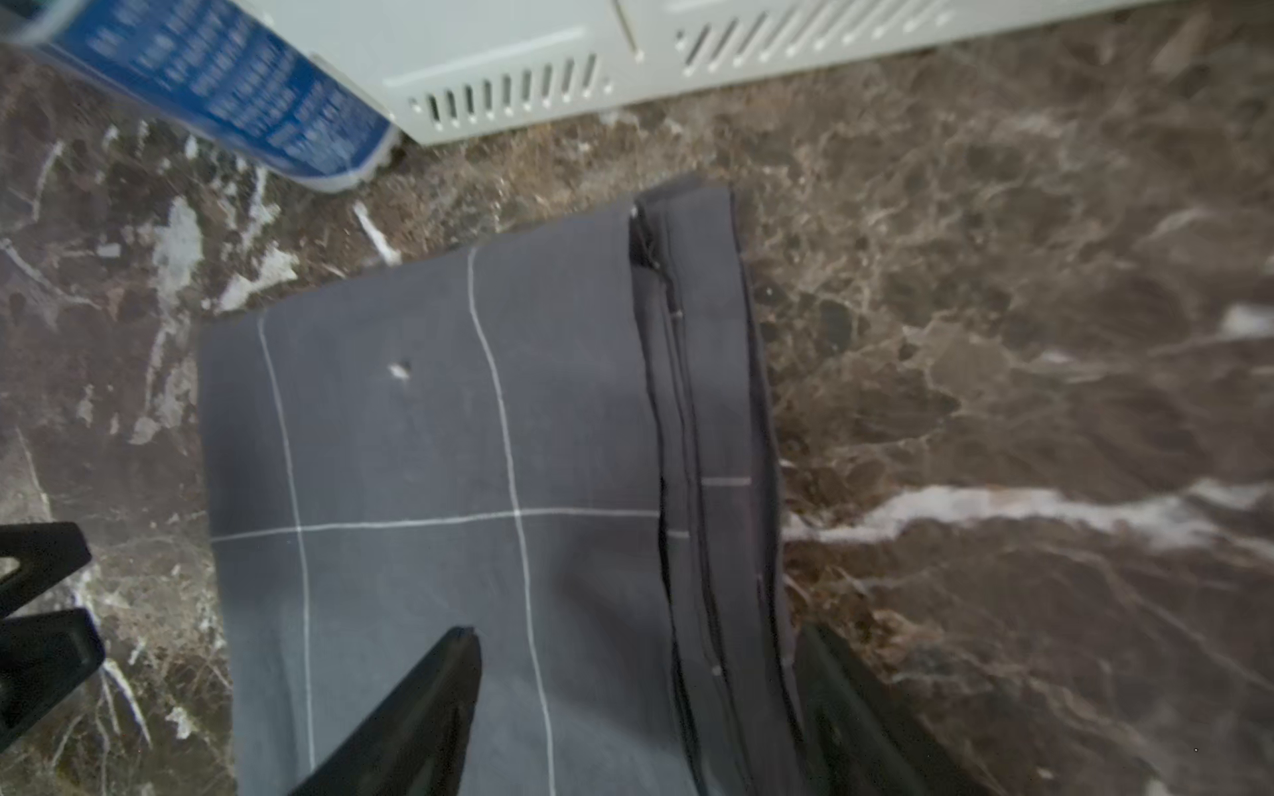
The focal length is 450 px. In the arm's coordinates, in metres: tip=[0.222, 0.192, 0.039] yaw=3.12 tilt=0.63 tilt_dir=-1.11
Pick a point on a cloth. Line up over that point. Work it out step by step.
Cloth: pixel (635, 688)
Spot straight below the gripper: (655, 624)
Offset right in the picture ≈ -0.006 m
Offset up in the picture ≈ -0.016 m
Picture right, in the arm's axes = (cos(yaw), sin(yaw)) = (cos(3.12), sin(3.12)) = (-1.000, 0.022)
Picture up, in the arm's axes = (-sin(yaw), cos(yaw)) = (-0.022, -1.000)
Move = offset right * picture right + offset up * picture up = -0.006 * (-1.000, 0.022) + (-0.016) * (-0.022, -1.000) = (0.006, 0.016) m
Goal = tip + move = (0.222, 0.192) + (0.006, 0.016) = (0.228, 0.208) m
Distance to move = sqrt(0.006^2 + 0.016^2) = 0.017 m
Already lined up (within 0.02 m)? 0.017 < 0.02, so yes
